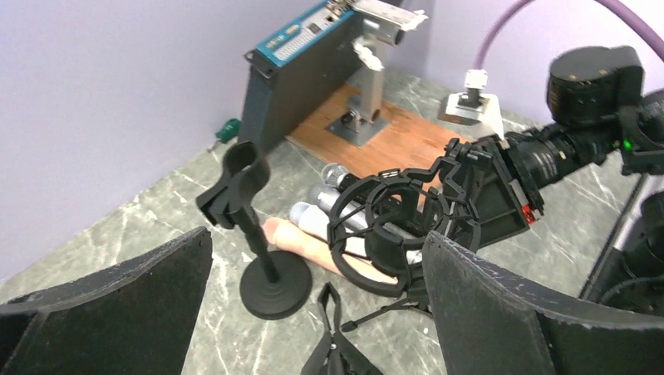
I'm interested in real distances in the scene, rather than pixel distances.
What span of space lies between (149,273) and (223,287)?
0.488 m

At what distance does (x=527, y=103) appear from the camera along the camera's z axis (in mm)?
781

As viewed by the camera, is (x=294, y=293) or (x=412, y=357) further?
(x=294, y=293)

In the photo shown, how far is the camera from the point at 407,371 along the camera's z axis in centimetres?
45.1

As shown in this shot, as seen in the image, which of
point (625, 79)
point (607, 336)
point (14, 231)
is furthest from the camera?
point (14, 231)

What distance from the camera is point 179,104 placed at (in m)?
0.679

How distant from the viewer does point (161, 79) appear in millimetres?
630

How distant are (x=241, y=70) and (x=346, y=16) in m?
0.298

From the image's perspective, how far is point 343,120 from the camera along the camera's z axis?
0.711m

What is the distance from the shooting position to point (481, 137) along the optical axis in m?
0.375

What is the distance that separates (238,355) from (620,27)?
0.791 meters

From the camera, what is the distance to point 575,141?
14.01 inches

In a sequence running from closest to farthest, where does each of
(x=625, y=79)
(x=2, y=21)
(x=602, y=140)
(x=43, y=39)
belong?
(x=625, y=79)
(x=602, y=140)
(x=2, y=21)
(x=43, y=39)

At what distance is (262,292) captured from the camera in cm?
52.4

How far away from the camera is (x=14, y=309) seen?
60mm

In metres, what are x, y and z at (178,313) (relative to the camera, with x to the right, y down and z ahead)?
(-0.050, 0.041, 0.115)

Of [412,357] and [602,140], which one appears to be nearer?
[602,140]

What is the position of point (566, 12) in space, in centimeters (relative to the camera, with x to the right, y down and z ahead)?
(41.4, -31.0, 63.2)

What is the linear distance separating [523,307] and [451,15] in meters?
0.837

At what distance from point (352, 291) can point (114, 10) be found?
54.5 cm

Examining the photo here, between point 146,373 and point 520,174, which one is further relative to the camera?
point 520,174

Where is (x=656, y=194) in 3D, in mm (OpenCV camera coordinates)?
(403, 9, 440)

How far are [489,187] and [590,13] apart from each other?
1.573 ft
